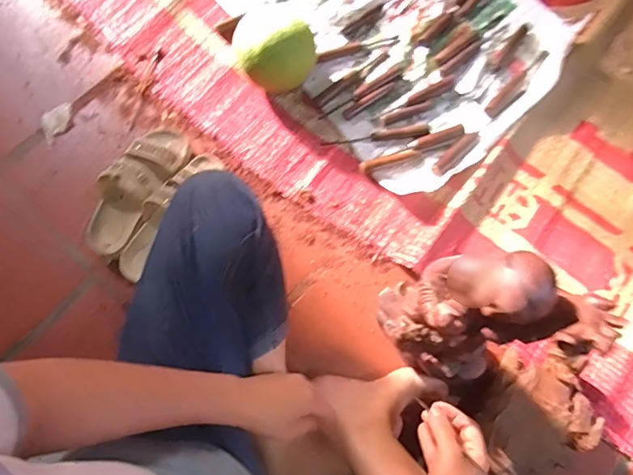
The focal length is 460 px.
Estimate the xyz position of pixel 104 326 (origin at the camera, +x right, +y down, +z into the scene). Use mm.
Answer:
(-327, 136, 713)

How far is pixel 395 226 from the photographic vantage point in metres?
0.76

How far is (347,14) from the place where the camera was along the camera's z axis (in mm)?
871

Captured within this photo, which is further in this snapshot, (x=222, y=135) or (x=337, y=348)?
(x=222, y=135)

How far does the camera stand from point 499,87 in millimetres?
830

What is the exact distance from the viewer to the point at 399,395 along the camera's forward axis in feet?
1.98

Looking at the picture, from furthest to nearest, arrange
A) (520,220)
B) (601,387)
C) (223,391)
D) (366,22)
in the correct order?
(366,22)
(520,220)
(601,387)
(223,391)

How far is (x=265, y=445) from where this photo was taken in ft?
1.83

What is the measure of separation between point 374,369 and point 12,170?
682mm

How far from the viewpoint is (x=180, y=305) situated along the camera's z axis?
0.50 m

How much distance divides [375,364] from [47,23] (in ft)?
2.77

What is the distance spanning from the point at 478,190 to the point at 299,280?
1.087 ft

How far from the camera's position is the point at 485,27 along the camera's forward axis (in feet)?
2.85

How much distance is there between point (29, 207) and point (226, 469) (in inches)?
22.42

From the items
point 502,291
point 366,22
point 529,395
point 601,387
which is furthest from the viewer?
point 366,22

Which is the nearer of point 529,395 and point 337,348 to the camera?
point 529,395

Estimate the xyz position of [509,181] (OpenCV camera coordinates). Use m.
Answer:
(0.326, -0.095, 0.782)

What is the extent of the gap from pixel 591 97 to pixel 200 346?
78.9cm

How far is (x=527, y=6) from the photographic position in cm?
88.0

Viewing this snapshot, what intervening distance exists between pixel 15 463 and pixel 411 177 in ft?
2.18

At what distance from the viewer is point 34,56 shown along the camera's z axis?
83.7 cm

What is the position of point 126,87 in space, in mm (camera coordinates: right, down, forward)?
(-338, -266, 825)
